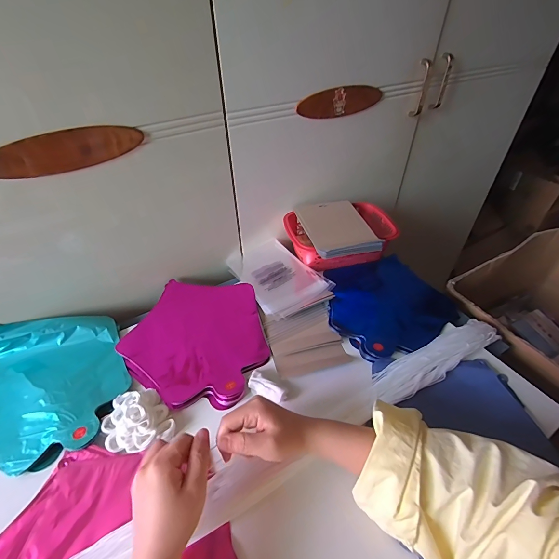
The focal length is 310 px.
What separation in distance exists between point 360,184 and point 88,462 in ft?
2.623

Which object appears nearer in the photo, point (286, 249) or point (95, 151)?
point (95, 151)

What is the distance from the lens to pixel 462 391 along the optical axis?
46.1cm

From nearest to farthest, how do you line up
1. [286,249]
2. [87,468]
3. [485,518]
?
1. [485,518]
2. [87,468]
3. [286,249]

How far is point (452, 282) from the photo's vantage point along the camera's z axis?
673mm

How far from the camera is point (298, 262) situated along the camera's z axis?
0.643 meters

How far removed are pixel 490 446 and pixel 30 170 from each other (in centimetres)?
61.8

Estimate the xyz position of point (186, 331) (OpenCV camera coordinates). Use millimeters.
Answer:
(-157, 88, 530)

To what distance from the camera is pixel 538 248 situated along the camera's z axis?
2.826 feet

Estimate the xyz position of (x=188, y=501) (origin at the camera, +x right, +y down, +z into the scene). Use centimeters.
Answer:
(-8.0, 19.5, 27.6)

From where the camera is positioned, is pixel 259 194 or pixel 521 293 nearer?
pixel 259 194

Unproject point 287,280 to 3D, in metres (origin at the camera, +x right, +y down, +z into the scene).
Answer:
(0.016, 0.002, 0.611)

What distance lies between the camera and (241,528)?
341mm

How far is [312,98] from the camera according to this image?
54.8cm

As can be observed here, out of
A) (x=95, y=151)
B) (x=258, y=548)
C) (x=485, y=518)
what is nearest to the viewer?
(x=485, y=518)

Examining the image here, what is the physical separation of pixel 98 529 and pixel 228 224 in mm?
553

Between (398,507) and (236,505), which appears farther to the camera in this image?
(236,505)

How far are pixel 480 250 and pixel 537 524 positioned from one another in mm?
1530

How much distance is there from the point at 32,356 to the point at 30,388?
0.211ft

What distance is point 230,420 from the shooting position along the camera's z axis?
325 millimetres

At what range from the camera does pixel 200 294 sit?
58.6cm

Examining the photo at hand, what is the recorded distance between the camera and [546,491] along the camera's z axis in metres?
0.276

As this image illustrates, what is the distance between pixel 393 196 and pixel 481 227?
902mm
